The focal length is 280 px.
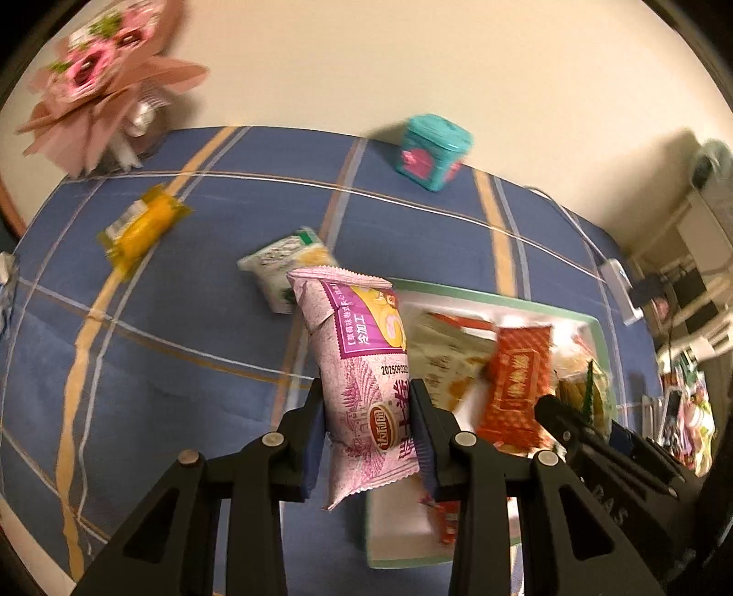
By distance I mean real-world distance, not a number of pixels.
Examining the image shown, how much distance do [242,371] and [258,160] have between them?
0.933 ft

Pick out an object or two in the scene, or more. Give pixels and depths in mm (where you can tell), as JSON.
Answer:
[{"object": "green-white cracker pack", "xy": [284, 266]}, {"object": "pink bouquet", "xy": [101, 87]}, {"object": "teal toy box", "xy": [433, 151], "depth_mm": 299}, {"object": "yellow snack", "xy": [140, 227], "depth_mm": 212}, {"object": "pink-purple snack pack", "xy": [362, 367], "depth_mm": 104}]

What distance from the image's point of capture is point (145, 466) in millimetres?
153

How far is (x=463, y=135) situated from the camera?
0.30 m

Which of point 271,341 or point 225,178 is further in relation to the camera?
point 225,178

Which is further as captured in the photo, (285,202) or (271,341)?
(285,202)

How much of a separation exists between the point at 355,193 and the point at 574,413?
30.9 centimetres

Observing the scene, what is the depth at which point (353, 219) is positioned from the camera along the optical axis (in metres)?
0.30

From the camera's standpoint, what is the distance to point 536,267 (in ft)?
1.06

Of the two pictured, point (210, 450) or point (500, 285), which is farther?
point (500, 285)

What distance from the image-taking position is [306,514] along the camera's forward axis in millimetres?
168

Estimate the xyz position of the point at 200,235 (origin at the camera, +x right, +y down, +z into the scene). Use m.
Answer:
(-0.176, -0.085, 0.256)

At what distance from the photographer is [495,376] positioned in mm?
231

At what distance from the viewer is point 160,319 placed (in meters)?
0.21

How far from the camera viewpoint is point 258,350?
0.22m

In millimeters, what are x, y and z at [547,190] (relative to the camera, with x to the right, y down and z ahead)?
(346, -236, 417)

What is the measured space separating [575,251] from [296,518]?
52.4 cm

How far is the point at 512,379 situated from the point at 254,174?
370 mm
